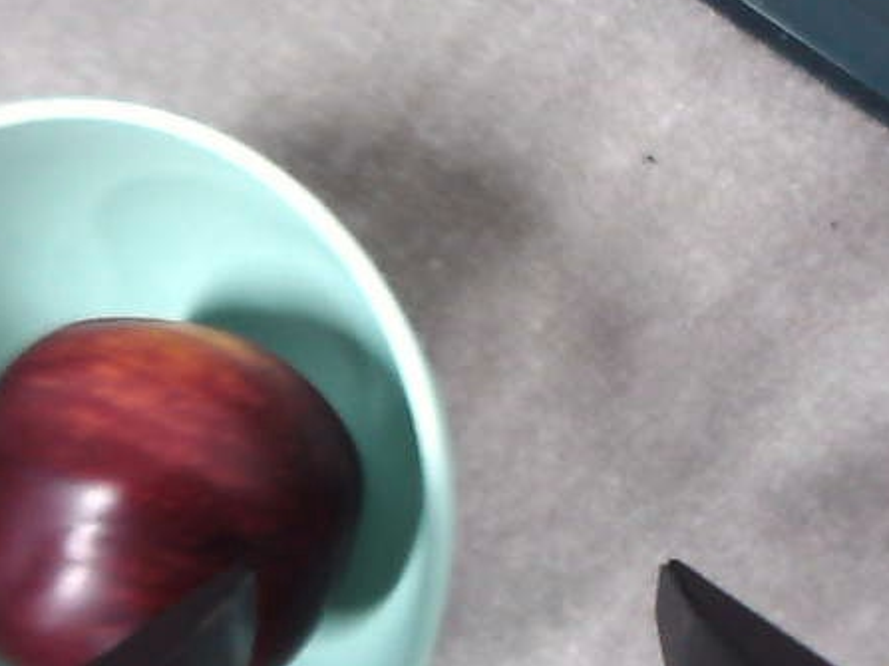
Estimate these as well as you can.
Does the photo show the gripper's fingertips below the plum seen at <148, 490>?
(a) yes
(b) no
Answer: a
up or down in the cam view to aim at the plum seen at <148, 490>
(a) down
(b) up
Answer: b
